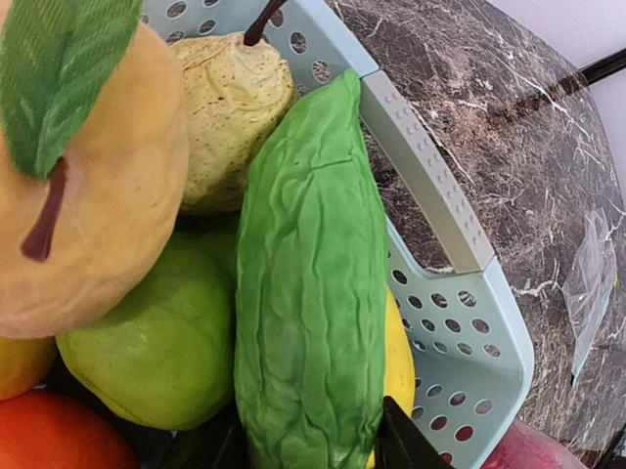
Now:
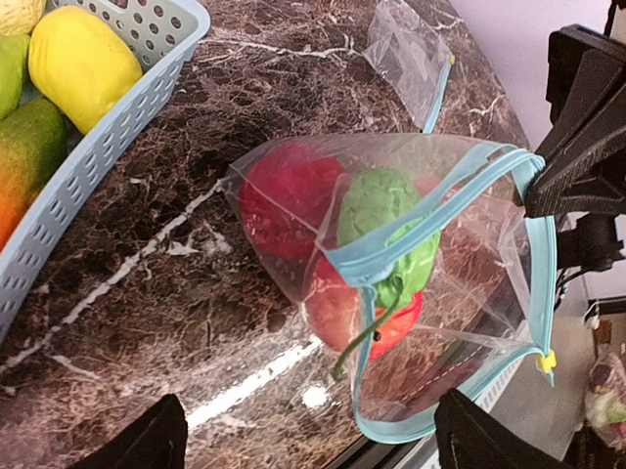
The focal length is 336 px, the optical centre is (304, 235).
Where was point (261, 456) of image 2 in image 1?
out of view
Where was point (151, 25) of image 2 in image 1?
[451, 320]
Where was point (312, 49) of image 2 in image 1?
[530, 285]
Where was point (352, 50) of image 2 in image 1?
[556, 282]
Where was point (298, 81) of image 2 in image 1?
hidden
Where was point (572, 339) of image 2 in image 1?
out of view
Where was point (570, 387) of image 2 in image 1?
out of view
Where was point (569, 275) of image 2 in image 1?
out of view
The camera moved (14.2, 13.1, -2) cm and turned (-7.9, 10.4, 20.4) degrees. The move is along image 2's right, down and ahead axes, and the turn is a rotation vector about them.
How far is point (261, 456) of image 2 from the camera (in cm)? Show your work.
In image 1: out of view, so can't triangulate
Depth by eye ≈ 20.6 cm
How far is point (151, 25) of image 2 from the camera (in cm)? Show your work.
In image 1: (451, 320)
Lens distortion: too large to triangulate
Depth by eye ≈ 16.8 cm
